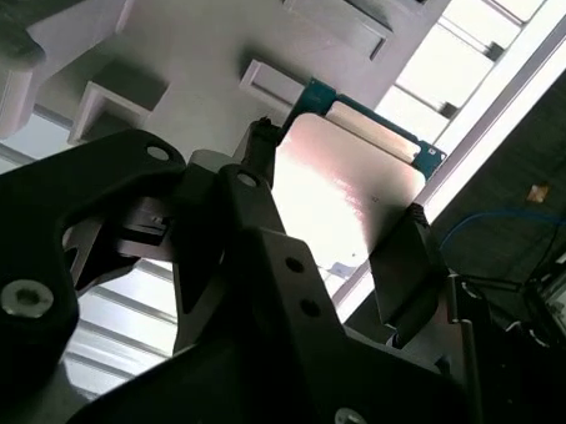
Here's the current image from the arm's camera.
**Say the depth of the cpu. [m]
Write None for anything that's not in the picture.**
Approximately 0.15 m.

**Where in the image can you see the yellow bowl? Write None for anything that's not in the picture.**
None

